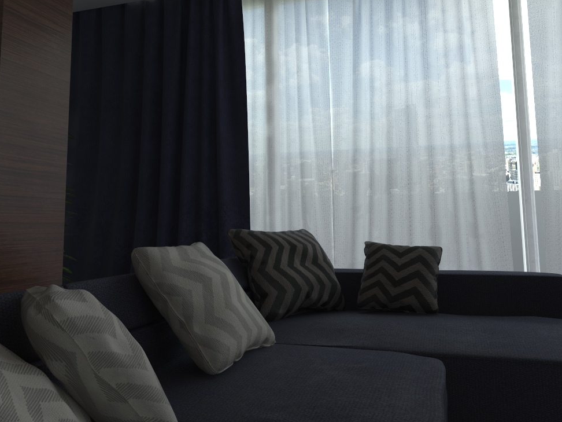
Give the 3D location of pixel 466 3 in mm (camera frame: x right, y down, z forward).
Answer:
(1234, -1374, 3277)

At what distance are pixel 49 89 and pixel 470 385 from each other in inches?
92.3

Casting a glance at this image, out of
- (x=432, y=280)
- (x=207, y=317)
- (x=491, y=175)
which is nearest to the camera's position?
(x=207, y=317)

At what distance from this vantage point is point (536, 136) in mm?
3285

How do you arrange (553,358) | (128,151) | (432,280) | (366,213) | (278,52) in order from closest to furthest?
1. (553,358)
2. (432,280)
3. (366,213)
4. (278,52)
5. (128,151)

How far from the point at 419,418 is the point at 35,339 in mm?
875

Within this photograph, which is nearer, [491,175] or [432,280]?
[432,280]

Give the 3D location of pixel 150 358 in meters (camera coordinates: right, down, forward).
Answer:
(-0.42, 0.46, 1.67)

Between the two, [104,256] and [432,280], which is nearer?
[432,280]

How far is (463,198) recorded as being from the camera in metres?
3.29

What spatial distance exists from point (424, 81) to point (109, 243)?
263cm

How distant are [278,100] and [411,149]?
3.37 ft

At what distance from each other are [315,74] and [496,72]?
1.21m

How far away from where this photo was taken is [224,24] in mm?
3776

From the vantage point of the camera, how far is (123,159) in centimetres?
395

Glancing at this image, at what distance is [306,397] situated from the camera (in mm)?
1370

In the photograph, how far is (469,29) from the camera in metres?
3.25

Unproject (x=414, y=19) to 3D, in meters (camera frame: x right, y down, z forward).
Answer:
(0.92, -1.32, 3.42)

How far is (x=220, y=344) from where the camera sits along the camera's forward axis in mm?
1572

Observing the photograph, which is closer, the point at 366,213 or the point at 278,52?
the point at 366,213

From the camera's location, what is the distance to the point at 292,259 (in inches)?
102

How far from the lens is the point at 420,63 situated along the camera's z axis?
11.0 feet

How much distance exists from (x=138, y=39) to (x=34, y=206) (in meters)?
2.00
